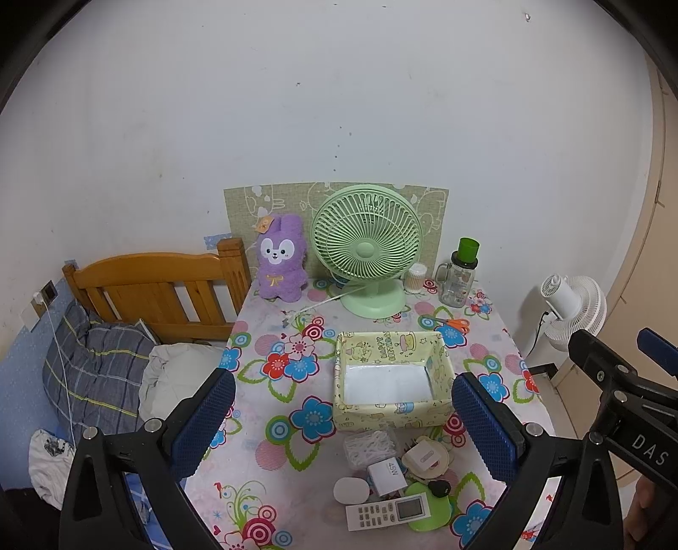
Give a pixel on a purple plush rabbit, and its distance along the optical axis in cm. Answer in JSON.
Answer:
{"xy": [282, 258], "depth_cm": 63.0}

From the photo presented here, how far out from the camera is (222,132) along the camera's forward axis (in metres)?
0.499

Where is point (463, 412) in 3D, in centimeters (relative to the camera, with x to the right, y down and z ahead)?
(5.1, 4.9, 9.3)

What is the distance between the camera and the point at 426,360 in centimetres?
50.1

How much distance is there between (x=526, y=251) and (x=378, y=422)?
757 millimetres

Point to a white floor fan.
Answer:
[572, 305]

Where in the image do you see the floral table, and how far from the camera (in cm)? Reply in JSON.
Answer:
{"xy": [271, 372], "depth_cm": 50.8}

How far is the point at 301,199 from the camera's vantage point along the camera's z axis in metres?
0.631

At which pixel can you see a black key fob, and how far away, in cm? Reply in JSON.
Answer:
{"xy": [439, 489], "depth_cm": 30.5}

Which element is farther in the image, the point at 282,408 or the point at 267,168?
the point at 267,168

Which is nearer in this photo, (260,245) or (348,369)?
(348,369)

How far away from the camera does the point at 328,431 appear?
410 mm

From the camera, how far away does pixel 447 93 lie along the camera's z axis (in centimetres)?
44.6

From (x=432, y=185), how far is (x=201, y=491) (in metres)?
0.837

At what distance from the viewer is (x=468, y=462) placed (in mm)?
345

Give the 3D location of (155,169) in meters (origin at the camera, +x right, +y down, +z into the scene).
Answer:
(-0.527, -0.358, 0.528)

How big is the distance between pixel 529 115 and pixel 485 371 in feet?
2.292

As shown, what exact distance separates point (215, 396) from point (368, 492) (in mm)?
356

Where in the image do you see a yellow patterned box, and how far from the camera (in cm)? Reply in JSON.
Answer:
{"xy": [392, 377], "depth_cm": 49.2}

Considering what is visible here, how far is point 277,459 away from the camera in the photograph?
1.197ft

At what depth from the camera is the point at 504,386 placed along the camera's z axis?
460 millimetres

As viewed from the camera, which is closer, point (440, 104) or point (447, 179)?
point (440, 104)

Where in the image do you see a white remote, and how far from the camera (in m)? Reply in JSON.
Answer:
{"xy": [388, 513], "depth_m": 0.274}
